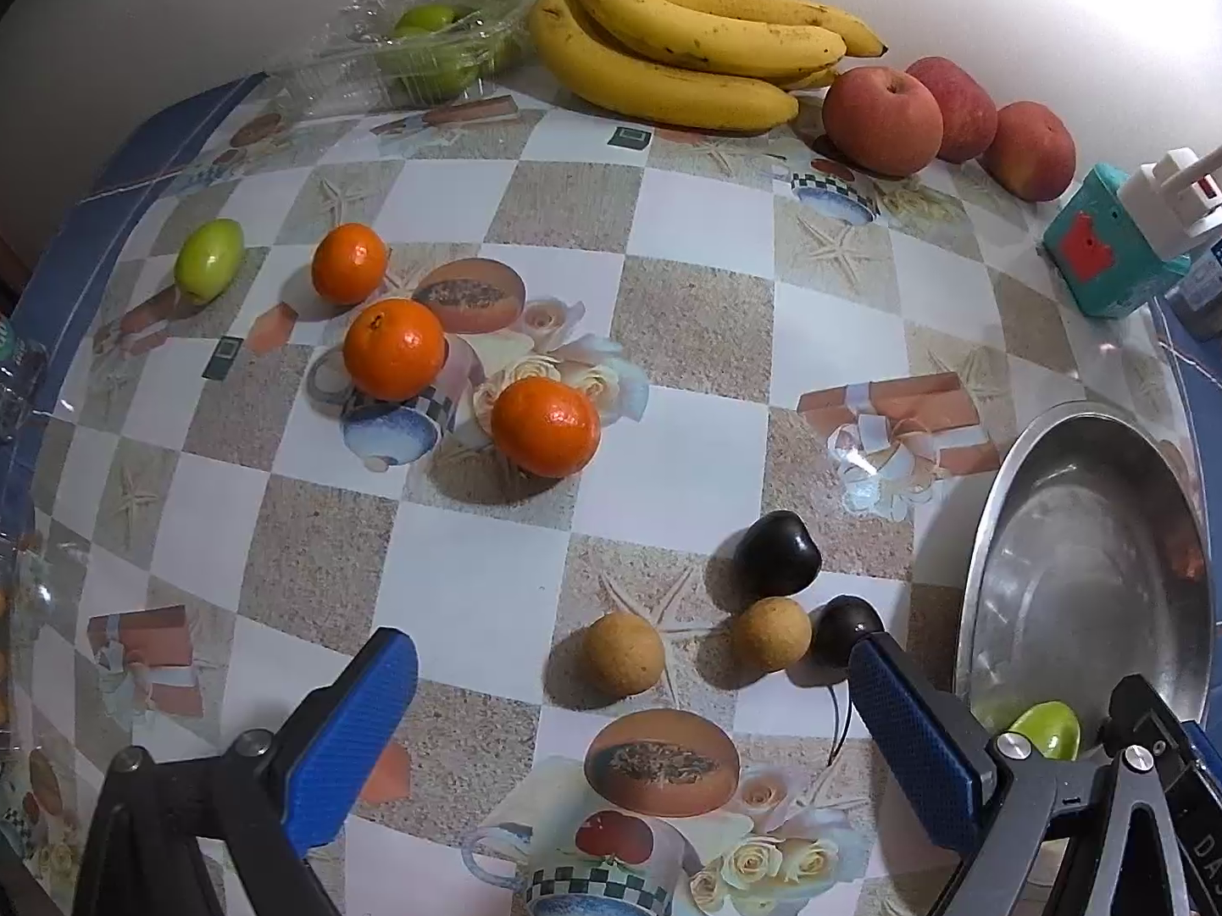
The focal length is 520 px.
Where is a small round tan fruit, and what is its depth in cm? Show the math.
Position in the image: (621, 646)
Edges: (586, 662), (662, 643)
Apparent size = sqrt((662 - 586)**2 + (662 - 643)**2) = 78 px
Physical size ~ 2.4 cm
Depth = focal length * physical size / apparent size = 520 * 2.4 / 78 = 16.0 cm
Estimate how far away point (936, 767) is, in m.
0.067
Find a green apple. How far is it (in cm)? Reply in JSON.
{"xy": [212, 252], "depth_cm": 18.5}
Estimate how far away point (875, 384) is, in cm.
20.1
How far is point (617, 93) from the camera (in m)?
0.230
